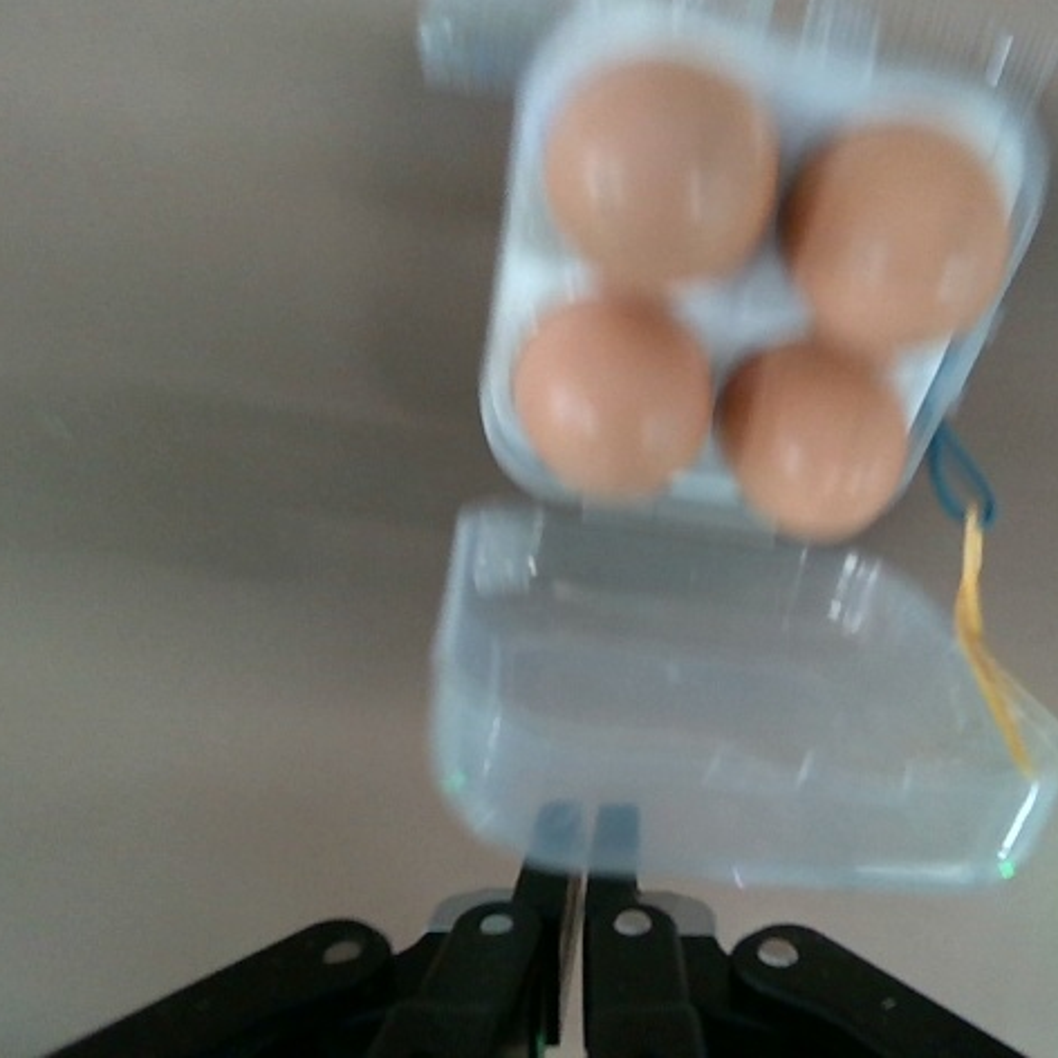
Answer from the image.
For the egg seen at (660,166), the width is 4.3 cm.
